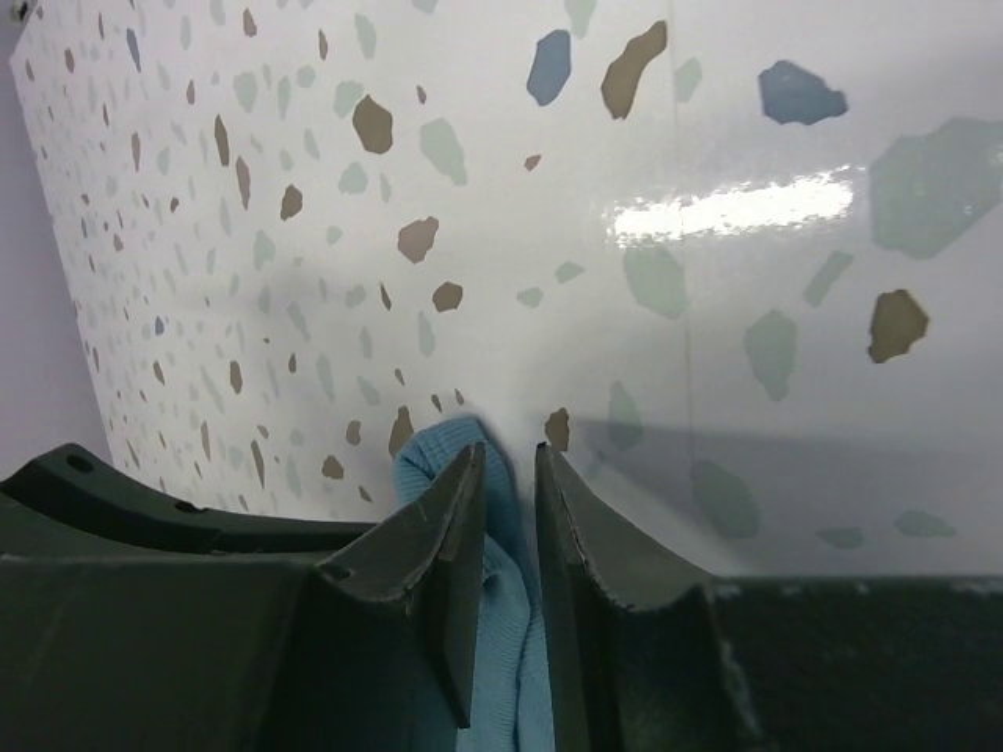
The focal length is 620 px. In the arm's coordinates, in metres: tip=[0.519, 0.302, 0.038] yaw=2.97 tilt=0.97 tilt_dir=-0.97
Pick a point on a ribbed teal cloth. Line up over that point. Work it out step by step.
Ribbed teal cloth: pixel (510, 705)
Spot straight below the gripper: (560, 441)
Offset right in the picture ≈ -0.011 m
Offset up in the picture ≈ -0.086 m
Picture right, in the arm's axes = (cos(yaw), sin(yaw)) = (cos(2.97), sin(2.97)) = (-0.985, 0.171)
Picture up, in the arm's axes = (-sin(yaw), cos(yaw)) = (-0.171, -0.985)
Move = offset right × picture right + offset up × picture up = -0.011 × (-0.985, 0.171) + (-0.086) × (-0.171, -0.985) = (0.026, 0.083) m
Target = tip + move = (0.519, 0.302) + (0.026, 0.083) = (0.545, 0.385) m
Length of the move = √(0.026² + 0.083²) = 0.087 m
Already lined up (within 0.02 m)? 0.087 ≥ 0.02, so no
